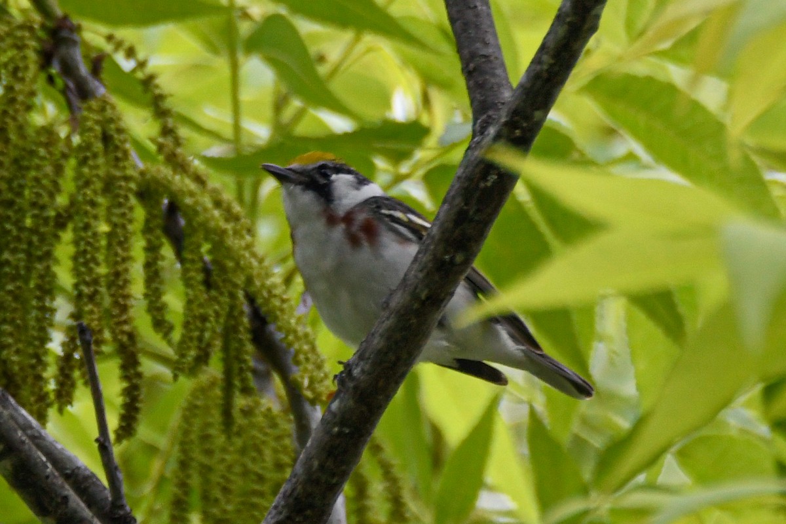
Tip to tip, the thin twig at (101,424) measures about 7 cm.
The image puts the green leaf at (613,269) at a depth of 33 cm.
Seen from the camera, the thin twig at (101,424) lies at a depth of 46 cm.
